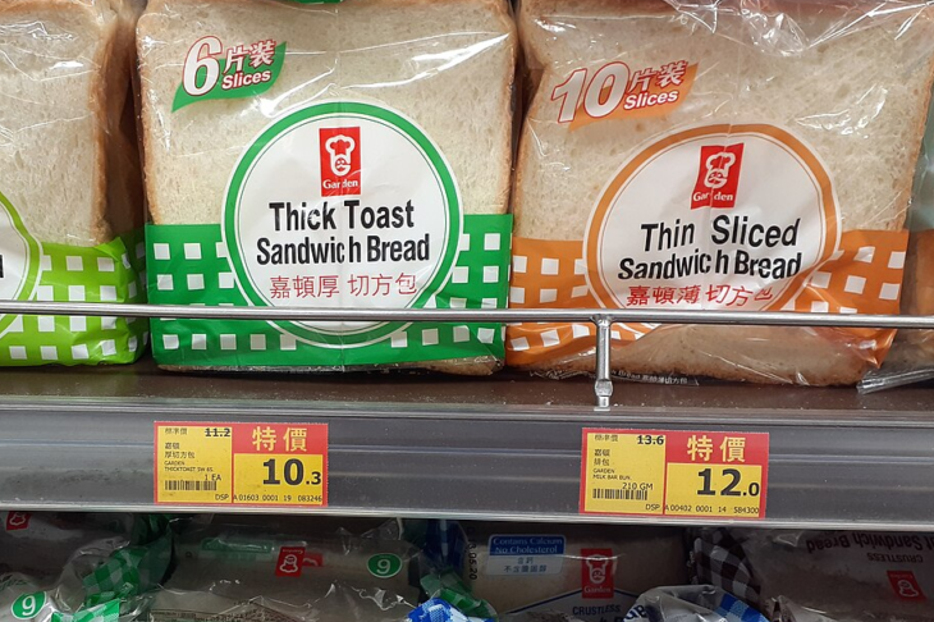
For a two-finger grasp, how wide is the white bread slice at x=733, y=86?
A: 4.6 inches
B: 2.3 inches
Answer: A
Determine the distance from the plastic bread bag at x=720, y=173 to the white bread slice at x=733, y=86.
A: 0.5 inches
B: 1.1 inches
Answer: B
